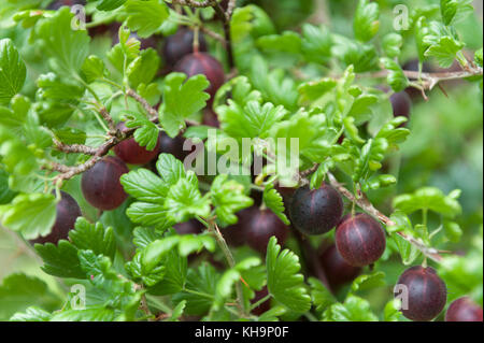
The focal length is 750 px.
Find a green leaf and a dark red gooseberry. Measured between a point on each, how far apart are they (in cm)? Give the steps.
Green leaf: pixel (286, 277), depth ≈ 26.9 cm
Dark red gooseberry: pixel (421, 294), depth ≈ 26.2 cm
Gap in the image plane ≈ 4.7 cm
Depth gap = 26.9 - 26.2 = 0.7 cm
Total distance = √(gap in the image plane² + depth gap²) = √(4.7² + 0.7²) = 4.8 cm
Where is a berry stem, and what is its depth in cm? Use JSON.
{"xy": [384, 219], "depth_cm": 26.5}
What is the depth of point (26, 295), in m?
0.334
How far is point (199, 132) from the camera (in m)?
0.296
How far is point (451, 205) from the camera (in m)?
0.236
